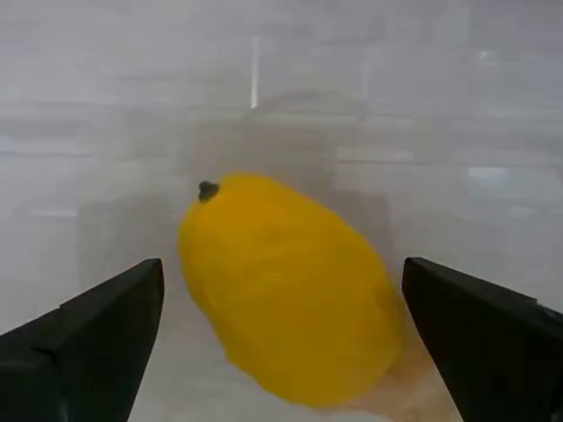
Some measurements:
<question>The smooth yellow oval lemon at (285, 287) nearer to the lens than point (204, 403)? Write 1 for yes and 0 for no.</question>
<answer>1</answer>
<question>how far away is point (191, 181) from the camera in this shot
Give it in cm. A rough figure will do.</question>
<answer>approx. 12 cm</answer>
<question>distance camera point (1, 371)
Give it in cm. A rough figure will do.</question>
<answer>approx. 4 cm</answer>
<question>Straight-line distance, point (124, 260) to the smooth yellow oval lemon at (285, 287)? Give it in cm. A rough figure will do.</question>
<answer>approx. 6 cm</answer>
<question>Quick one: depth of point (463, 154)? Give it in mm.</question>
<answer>approx. 136 mm</answer>
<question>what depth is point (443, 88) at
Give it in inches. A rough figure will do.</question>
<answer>approx. 5 in</answer>
